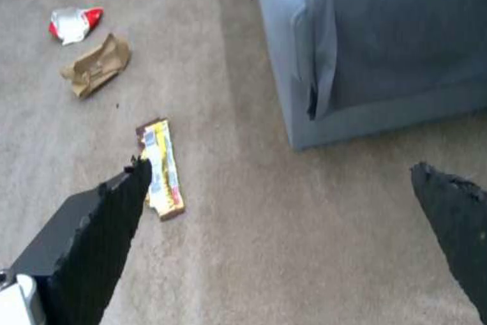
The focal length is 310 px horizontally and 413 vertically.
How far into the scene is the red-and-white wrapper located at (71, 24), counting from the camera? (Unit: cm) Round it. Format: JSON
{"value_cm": 98}

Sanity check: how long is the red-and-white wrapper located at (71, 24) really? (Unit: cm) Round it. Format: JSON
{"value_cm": 14}

